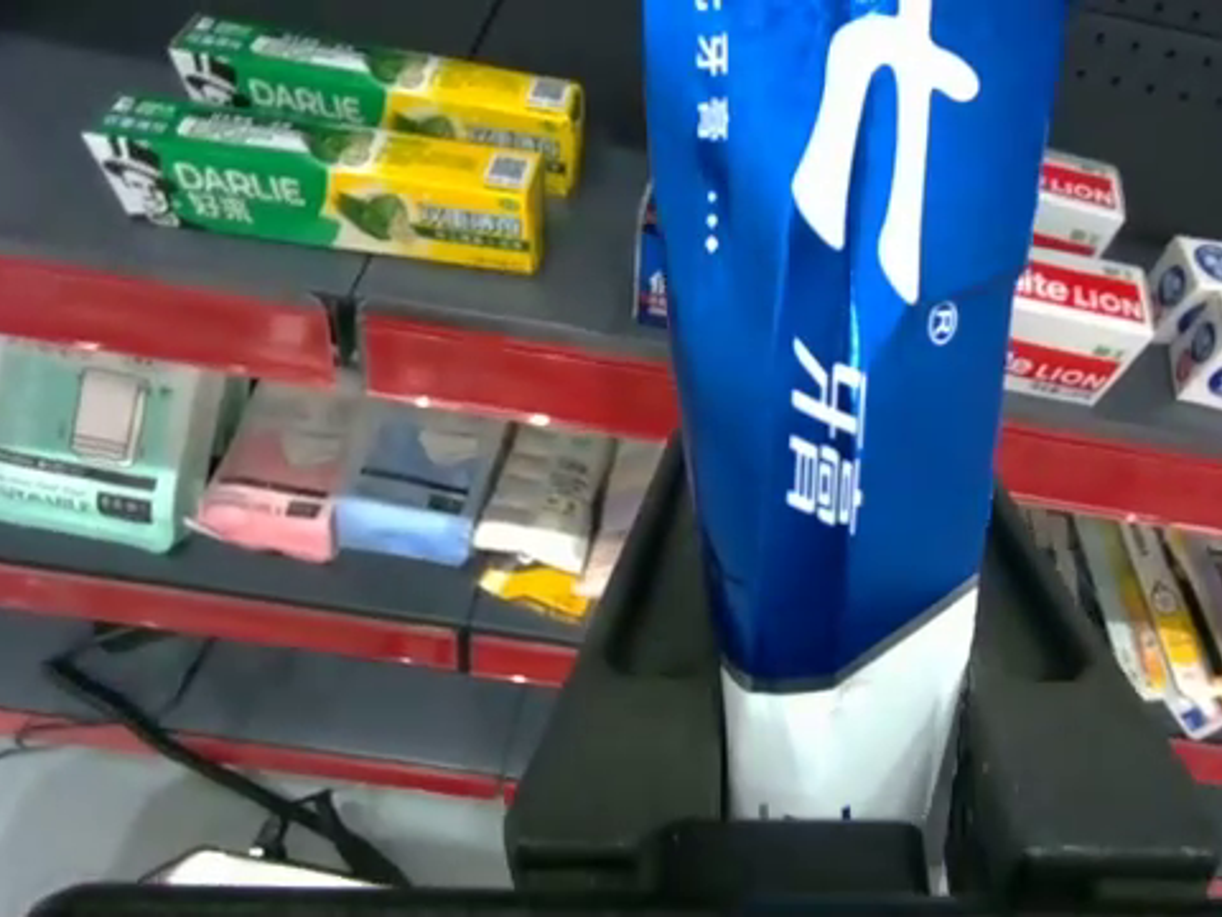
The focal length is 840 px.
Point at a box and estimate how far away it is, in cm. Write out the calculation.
Position in the image: (309, 182)
Edges: (92, 153), (542, 212)
Apparent span = √((542 - 92)² + (212 - 153)²) = 454 px
Actual span ≈ 19.0 cm
Depth = focal length · actual span / apparent span = 840 · 19.0 / 454 = 35.2 cm
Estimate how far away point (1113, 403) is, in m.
0.405
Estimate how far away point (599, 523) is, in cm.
76.1
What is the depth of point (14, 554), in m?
0.714
